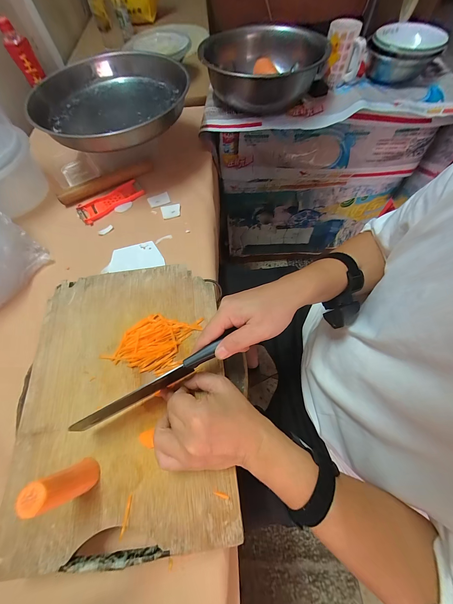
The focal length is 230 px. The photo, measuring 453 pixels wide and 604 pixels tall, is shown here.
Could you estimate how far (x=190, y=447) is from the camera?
0.247 meters

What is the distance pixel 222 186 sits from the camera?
3.027ft

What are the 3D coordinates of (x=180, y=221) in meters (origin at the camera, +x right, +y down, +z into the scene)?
(-0.117, -0.205, 0.584)

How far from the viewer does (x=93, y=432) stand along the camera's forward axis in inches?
12.61

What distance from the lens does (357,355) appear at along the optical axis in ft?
1.119

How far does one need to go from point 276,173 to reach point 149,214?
1.743 feet

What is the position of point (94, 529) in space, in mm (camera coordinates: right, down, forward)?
(-158, 272, 274)

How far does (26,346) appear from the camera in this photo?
0.471 m

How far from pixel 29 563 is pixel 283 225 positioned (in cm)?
118.6

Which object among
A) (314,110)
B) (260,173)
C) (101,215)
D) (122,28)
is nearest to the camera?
(101,215)

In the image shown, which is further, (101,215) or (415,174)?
(415,174)

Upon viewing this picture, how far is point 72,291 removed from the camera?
417mm

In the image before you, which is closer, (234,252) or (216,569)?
(216,569)

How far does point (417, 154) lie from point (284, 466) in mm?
1072

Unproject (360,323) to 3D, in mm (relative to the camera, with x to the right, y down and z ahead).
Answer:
(212, 34, 363)

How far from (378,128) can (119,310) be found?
3.098ft

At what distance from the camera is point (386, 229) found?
0.341m

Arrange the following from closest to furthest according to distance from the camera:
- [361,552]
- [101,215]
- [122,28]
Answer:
[361,552] < [101,215] < [122,28]

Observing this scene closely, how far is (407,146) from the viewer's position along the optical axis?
0.781 m

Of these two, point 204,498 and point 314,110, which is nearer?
point 204,498

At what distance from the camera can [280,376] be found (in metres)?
0.552

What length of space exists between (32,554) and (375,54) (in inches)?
50.96

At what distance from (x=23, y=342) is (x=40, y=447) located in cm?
25.3
